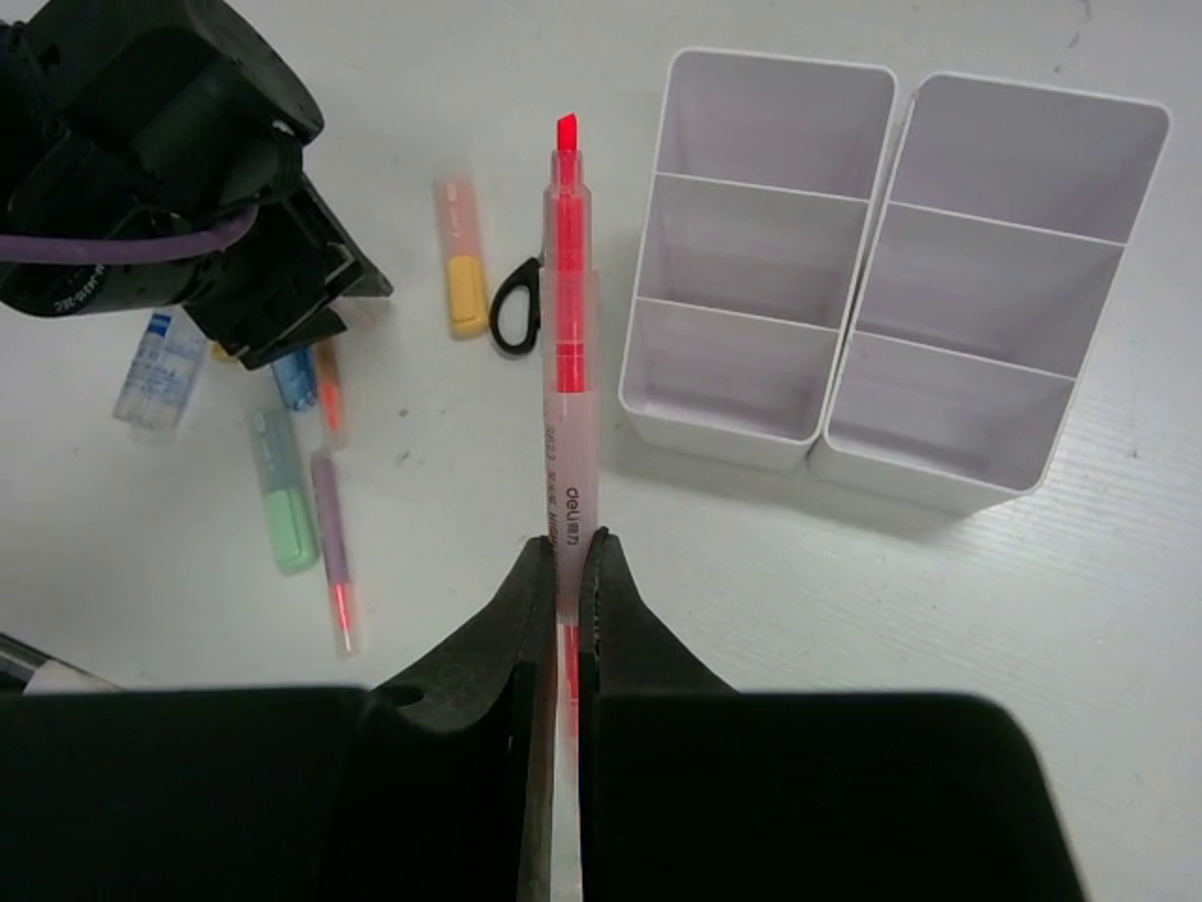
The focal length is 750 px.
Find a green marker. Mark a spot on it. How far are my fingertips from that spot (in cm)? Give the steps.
Where the fingertips would meet: at (578, 552), depth ≈ 14.9 cm
Green marker: at (290, 525), depth ≈ 42.1 cm
Ahead = object depth − fingertip depth = 42.1 − 14.9 = 27.2 cm
Right of the fingertips ≈ -17.4 cm
Down from the fingertips ≈ 2.0 cm
Straight-line distance = √(ahead² + right² + down²) = √(27.2² + (-17.4)² + 2.0²) = 32.4 cm
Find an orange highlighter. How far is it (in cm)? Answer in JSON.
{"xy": [453, 188], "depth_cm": 46.4}
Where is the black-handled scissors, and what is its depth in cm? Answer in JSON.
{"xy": [523, 277], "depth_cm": 44.5}
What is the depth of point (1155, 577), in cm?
36.6
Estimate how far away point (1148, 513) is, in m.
0.373
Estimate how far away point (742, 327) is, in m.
0.342
